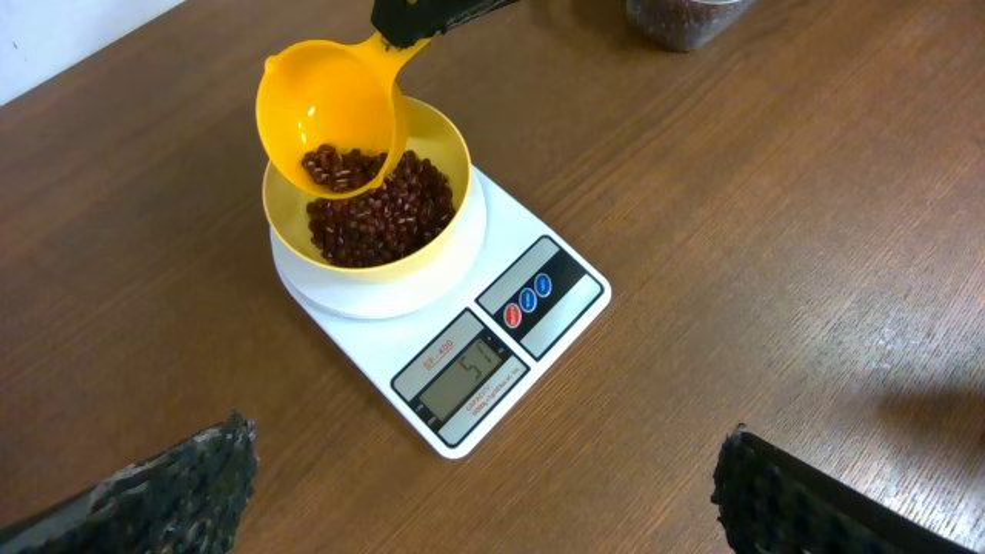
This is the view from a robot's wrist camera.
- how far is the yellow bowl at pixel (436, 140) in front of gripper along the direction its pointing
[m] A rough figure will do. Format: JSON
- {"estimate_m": 0.25}
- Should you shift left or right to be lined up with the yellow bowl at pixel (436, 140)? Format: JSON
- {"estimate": "left"}
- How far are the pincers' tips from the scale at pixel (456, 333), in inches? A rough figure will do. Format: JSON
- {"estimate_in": 9}
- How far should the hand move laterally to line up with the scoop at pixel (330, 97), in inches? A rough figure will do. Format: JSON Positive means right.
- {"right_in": -3}
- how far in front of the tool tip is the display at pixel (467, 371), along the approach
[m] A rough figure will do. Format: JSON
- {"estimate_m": 0.18}
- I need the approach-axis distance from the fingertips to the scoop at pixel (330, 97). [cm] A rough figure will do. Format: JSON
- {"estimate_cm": 16}
